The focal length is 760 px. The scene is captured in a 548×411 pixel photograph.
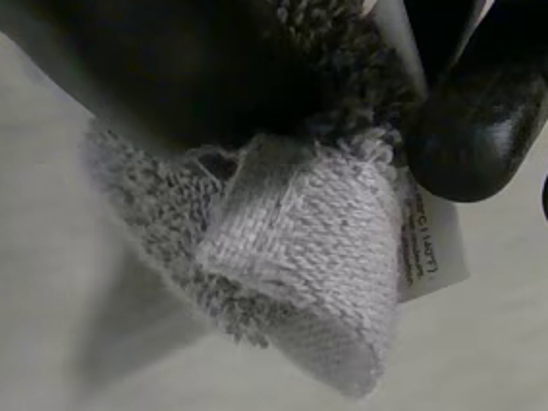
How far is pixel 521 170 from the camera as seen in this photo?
0.547 m

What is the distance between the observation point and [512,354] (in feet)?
1.770

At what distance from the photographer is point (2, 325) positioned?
0.570 meters

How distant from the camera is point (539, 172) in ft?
1.794

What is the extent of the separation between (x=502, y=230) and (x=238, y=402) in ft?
0.757

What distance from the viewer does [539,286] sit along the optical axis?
54.2 centimetres

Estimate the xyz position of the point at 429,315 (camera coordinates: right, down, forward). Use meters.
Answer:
(0.114, 0.081, 0.546)

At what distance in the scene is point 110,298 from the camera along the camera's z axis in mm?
565

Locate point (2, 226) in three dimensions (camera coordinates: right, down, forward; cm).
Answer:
(-19.4, 1.6, 57.6)

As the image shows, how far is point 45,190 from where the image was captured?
57.5 cm

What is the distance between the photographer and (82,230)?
0.571 m

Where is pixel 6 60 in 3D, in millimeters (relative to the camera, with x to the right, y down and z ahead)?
(-193, -105, 585)

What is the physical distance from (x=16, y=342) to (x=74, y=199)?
0.111 meters

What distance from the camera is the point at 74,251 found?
570mm
